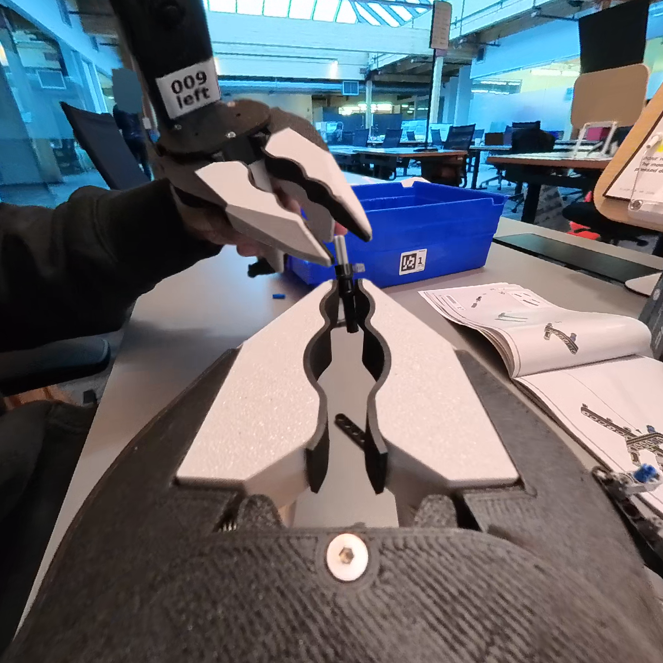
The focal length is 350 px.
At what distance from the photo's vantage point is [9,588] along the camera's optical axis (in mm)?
169

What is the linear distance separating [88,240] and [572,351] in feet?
1.332

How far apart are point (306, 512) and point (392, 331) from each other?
13.3 centimetres

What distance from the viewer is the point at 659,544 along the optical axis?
0.428 feet

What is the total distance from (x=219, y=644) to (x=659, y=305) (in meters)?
0.421

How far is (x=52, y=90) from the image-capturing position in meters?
4.716

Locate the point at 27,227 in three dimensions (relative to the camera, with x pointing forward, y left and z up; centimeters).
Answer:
(30.1, 25.4, 8.9)

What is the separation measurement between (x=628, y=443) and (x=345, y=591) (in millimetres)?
252

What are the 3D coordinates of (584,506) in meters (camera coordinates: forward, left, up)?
(0.059, -0.043, -0.030)

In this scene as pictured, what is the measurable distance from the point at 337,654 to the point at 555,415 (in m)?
0.248

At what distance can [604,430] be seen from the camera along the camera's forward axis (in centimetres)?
22.4

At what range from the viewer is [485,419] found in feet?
0.244

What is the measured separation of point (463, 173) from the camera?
373.0cm

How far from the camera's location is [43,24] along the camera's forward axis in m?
4.406

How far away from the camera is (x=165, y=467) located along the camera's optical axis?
2.69 inches

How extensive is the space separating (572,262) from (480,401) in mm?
564

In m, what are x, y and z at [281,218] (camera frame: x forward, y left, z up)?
(0.176, 0.025, 0.058)

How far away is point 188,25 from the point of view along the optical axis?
0.188 metres
